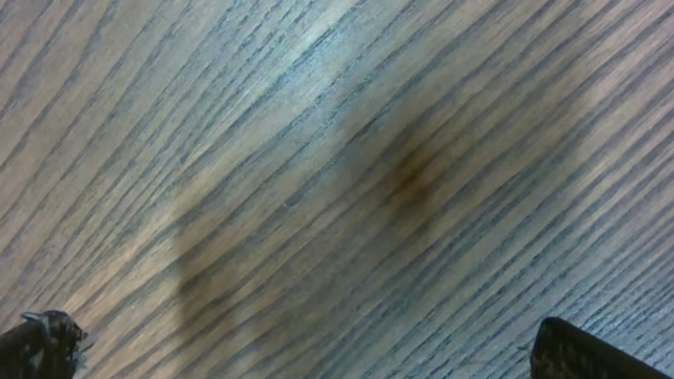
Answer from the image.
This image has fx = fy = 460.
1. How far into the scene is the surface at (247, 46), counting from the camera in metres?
0.14 meters
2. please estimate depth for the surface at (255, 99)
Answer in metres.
0.14 meters
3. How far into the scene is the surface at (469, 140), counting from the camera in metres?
0.13 meters
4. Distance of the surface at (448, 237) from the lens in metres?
0.14 meters
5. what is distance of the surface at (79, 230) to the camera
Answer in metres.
0.15 meters
